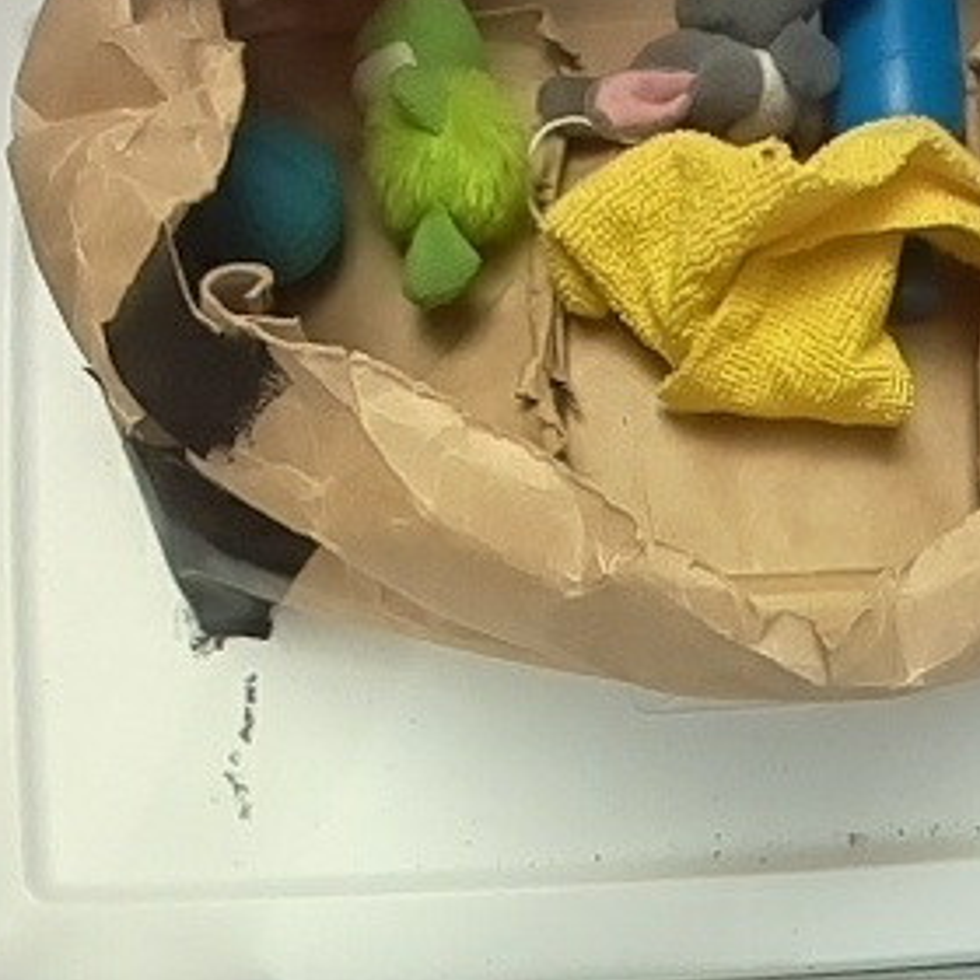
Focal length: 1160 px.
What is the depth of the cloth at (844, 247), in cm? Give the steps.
Actual span ≈ 6.2 cm
Endpoints: (824, 420), (858, 128)
Span in the image = sqrt((858 - 824)^2 + (420 - 128)^2) = 294 px
Depth = focal length * actual span / span in the image = 1160 * 6.2 / 294 = 24.5 cm
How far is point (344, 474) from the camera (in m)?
0.172
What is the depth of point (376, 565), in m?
0.188
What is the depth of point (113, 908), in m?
0.285
